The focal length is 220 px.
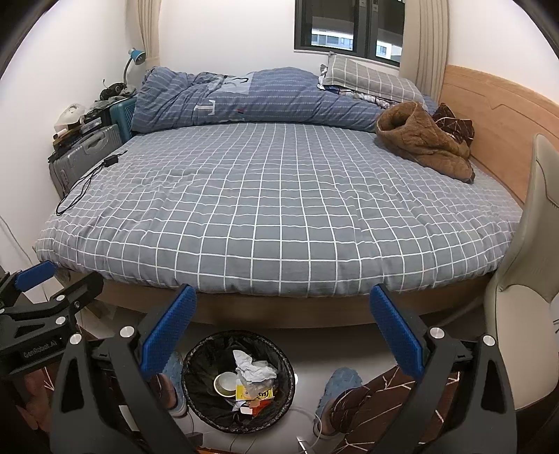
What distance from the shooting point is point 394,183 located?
0.58 metres

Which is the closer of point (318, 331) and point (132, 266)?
point (132, 266)

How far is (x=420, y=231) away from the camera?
416 mm

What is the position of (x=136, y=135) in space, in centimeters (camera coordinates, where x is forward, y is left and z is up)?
(98.6, 89.0, 55.6)

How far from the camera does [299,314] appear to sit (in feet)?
1.50

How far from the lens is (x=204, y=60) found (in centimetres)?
106.5

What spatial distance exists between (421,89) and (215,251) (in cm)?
169.8

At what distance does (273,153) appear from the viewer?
0.72 m

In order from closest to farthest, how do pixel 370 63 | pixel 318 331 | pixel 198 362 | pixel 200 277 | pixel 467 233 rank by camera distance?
pixel 200 277 → pixel 467 233 → pixel 198 362 → pixel 318 331 → pixel 370 63

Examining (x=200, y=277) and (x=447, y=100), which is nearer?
(x=200, y=277)

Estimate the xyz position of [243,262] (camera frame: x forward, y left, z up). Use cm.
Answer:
(36.6, 7.1, -5.9)

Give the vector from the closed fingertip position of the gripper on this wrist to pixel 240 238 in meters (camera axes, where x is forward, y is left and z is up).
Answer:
(0.261, 0.082, 0.018)

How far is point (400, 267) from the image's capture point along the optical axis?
14.48 inches

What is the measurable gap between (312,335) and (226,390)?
1.223 feet

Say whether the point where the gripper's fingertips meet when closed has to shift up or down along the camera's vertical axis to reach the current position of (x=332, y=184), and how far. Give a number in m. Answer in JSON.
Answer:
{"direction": "up", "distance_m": 0.153}

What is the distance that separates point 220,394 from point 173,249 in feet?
1.61

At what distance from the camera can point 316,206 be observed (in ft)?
1.55

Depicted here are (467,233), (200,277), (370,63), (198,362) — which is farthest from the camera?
(370,63)

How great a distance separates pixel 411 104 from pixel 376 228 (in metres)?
0.69

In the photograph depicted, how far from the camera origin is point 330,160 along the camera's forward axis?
68.3 centimetres

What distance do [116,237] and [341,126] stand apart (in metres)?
1.11

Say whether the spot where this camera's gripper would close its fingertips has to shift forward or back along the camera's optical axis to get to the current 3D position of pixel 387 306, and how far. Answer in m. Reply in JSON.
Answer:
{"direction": "back", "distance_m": 0.041}

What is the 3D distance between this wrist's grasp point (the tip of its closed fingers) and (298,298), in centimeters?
30.0

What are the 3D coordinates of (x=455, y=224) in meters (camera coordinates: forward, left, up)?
(0.431, -0.442, 0.010)

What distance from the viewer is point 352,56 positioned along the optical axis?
3.555ft

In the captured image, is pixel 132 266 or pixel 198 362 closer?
pixel 132 266

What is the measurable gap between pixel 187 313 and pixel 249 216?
35.0 centimetres
